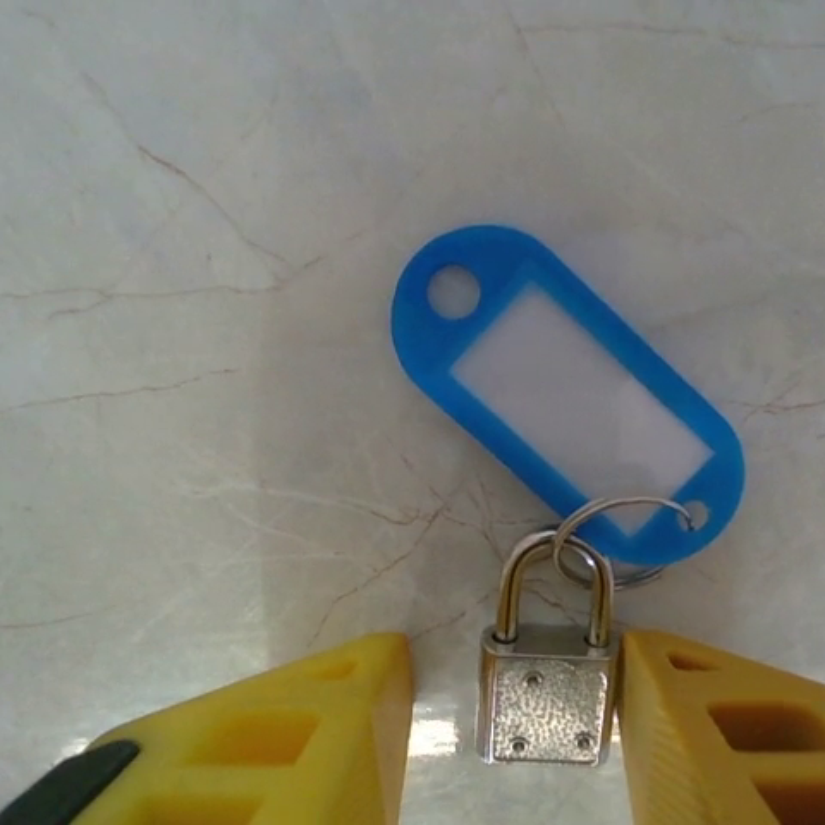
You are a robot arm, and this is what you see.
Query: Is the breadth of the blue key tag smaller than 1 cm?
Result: Nope.
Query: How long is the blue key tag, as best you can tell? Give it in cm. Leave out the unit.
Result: 5.1
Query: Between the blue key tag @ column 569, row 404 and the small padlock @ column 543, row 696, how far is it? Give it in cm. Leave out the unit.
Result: 4.2
